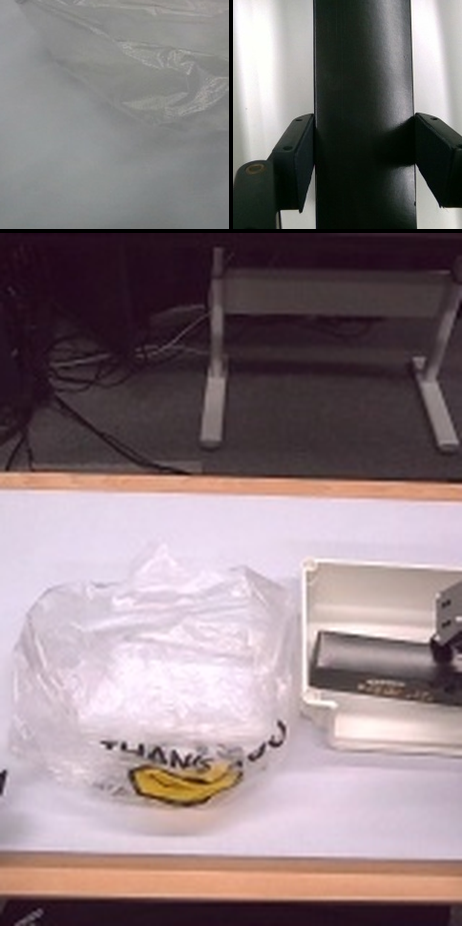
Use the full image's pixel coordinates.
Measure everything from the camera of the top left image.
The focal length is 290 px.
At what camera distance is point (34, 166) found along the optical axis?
0.15 meters

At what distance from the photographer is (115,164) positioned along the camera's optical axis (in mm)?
147

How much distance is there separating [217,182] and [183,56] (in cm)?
6.2

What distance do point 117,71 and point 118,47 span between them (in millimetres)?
11

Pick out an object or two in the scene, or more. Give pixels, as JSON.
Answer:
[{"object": "crumpled clear plastic bag", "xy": [209, 51]}]

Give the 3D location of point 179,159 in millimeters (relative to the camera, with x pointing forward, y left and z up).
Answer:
(149, -34, -23)

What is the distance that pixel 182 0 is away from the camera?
147mm

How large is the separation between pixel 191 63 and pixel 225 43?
0.142ft

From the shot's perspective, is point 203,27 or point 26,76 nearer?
point 203,27

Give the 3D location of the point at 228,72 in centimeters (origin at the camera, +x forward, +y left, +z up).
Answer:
(12.6, -4.8, 1.8)

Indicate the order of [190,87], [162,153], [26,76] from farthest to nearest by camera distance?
[26,76] → [162,153] → [190,87]

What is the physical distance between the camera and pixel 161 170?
14.4cm

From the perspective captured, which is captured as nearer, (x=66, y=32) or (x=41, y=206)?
(x=41, y=206)

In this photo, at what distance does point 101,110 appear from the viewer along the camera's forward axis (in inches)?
6.96

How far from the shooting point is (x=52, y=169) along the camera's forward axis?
0.479ft

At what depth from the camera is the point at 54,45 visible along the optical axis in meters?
0.17

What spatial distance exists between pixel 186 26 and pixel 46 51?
0.12 m

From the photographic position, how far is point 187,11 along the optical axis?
149 millimetres
